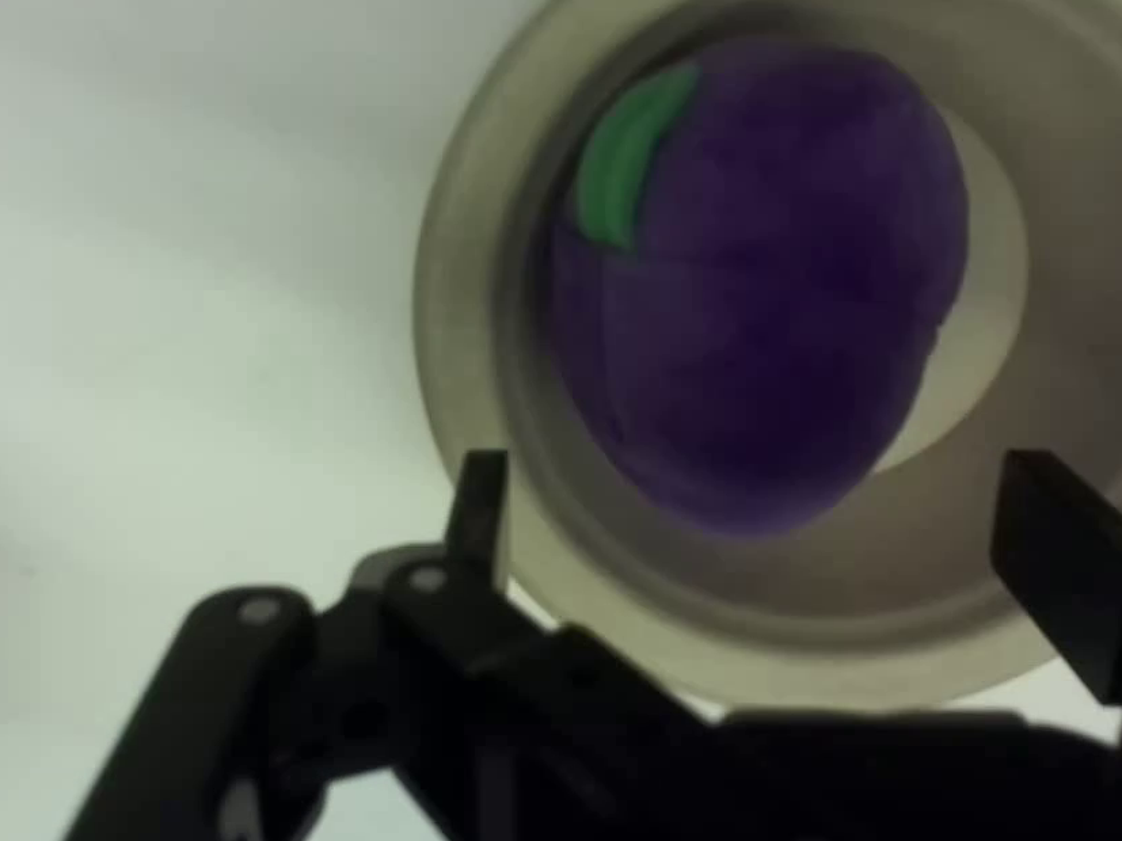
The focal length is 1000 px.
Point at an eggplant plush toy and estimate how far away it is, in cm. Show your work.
Pixel: (768, 286)
Edges: (621, 472), (913, 87)
Size in the image = √((913 − 621)² + (472 − 87)²) = 483 px
Physical size ≈ 6.9 cm
Depth = focal length × physical size / size in the image = 1000 × 6.9 / 483 = 14.3 cm
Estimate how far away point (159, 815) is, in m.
0.083
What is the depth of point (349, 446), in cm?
22.1
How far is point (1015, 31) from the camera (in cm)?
17.4
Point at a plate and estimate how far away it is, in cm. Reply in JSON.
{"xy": [456, 299], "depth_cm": 17.8}
